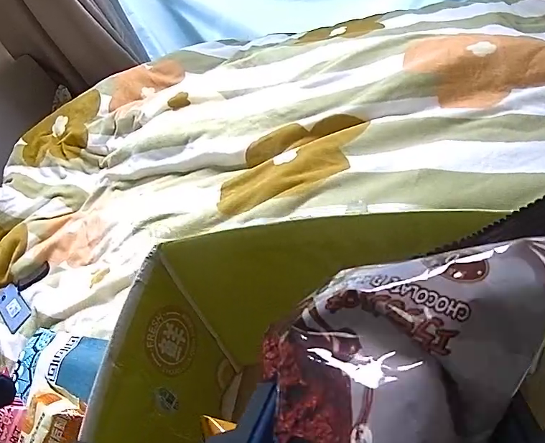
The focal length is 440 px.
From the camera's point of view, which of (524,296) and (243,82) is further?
(243,82)

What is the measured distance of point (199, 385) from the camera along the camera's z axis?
11.35 inches

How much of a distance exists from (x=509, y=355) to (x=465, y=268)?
0.021m

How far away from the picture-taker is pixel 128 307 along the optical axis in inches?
10.10

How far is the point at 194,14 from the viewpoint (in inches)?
55.13

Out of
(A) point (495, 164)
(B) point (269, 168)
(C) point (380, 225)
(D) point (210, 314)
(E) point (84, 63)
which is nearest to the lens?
(C) point (380, 225)

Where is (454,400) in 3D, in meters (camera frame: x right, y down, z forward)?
(0.037, 0.037, 0.080)

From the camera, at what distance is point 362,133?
0.707 metres

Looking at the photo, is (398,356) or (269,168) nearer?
(398,356)

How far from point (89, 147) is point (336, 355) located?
1254 millimetres

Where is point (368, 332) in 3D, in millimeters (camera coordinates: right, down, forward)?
(20, 23, 89)

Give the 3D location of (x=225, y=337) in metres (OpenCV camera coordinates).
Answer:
(-0.035, 0.081, 0.309)

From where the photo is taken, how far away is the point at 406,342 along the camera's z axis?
3.26 inches

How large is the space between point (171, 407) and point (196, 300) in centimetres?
7.3

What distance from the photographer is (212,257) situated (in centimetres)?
26.9

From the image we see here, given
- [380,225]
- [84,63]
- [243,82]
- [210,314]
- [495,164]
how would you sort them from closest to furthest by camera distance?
[380,225] → [210,314] → [495,164] → [243,82] → [84,63]

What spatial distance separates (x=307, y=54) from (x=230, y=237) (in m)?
0.794

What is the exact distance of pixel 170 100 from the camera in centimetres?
110.2

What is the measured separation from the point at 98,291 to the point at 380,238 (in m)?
0.747

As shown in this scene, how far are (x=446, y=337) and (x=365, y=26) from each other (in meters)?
1.052

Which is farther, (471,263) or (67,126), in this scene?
(67,126)

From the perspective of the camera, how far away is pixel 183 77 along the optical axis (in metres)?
1.201

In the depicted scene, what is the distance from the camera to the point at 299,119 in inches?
32.13
